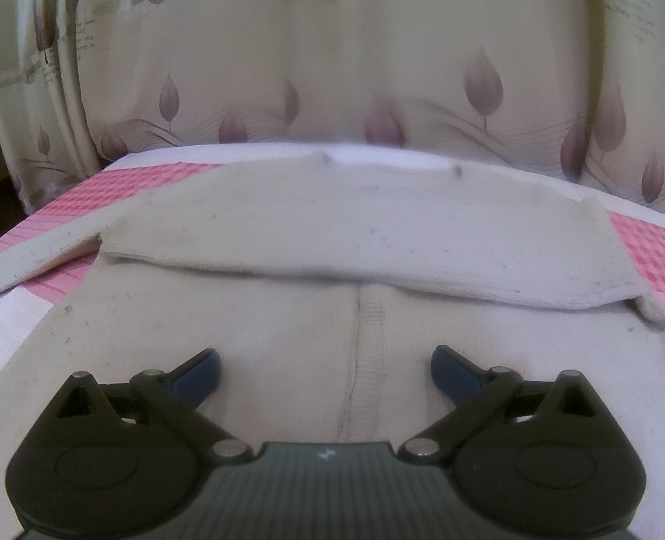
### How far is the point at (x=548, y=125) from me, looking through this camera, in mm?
Roughly 341 mm from the viewpoint.

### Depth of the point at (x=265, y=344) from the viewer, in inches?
Somewhere near 6.4 in.

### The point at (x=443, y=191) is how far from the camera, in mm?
It's about 298 mm away.

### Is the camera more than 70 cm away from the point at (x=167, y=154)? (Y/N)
N

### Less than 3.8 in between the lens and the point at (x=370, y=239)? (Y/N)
N

